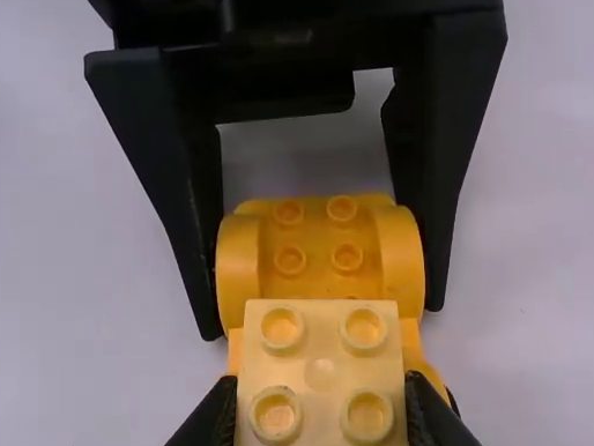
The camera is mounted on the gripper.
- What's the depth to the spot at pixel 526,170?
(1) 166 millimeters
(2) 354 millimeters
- 1
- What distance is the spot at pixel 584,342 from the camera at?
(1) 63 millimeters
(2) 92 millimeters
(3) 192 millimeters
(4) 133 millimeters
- 4
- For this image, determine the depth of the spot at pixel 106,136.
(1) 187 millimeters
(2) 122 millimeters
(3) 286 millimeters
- 1
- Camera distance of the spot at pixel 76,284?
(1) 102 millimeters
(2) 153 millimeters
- 2
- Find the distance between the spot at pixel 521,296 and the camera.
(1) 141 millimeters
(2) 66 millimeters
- 1
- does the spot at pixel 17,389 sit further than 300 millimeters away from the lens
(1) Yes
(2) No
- 2
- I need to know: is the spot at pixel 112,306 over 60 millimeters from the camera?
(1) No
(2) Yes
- 2
